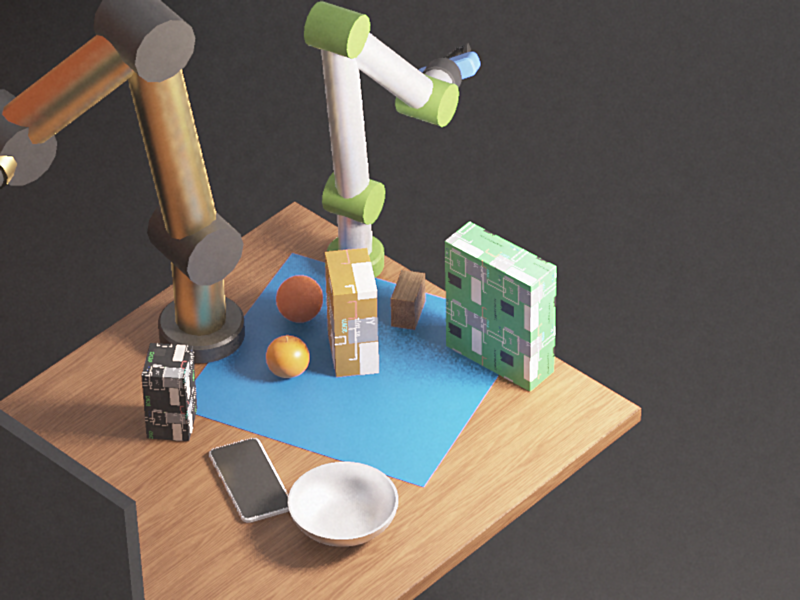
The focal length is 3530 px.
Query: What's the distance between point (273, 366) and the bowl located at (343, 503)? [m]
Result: 0.28
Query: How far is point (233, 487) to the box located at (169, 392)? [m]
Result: 0.17
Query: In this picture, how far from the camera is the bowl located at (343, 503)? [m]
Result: 5.08
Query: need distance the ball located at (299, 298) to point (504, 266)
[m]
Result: 0.36
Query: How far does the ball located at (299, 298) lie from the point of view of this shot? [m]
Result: 5.34
